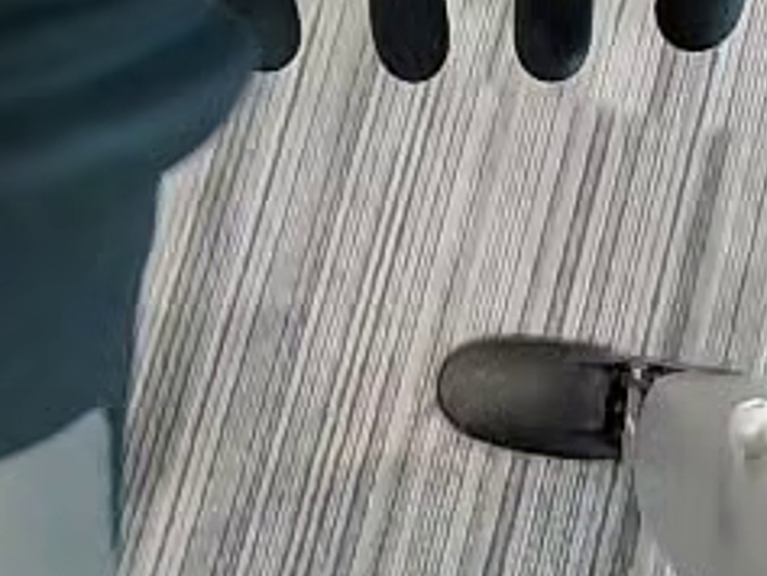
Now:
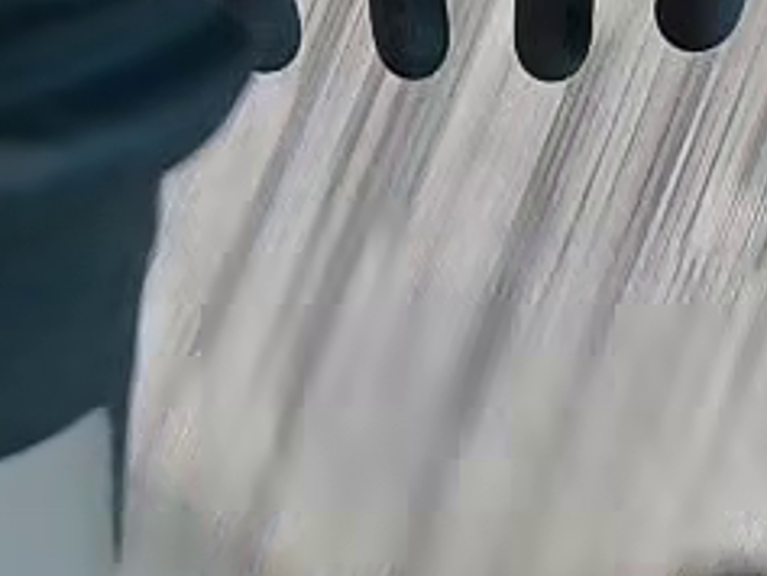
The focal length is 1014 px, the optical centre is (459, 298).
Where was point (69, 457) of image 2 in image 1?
on the gripper
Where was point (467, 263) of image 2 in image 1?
hidden
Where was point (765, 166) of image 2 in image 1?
out of view
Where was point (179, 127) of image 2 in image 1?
on the gripper
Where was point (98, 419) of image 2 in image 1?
on the gripper
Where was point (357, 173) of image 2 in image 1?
out of view
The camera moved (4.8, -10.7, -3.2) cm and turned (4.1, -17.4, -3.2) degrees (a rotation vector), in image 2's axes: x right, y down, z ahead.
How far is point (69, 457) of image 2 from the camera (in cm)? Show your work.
Match in image 1: it moves with the camera, so can't triangulate
Depth ~ 7.1 cm
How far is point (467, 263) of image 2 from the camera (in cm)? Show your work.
Match in image 1: hidden, so can't triangulate
Depth ~ 66.5 cm
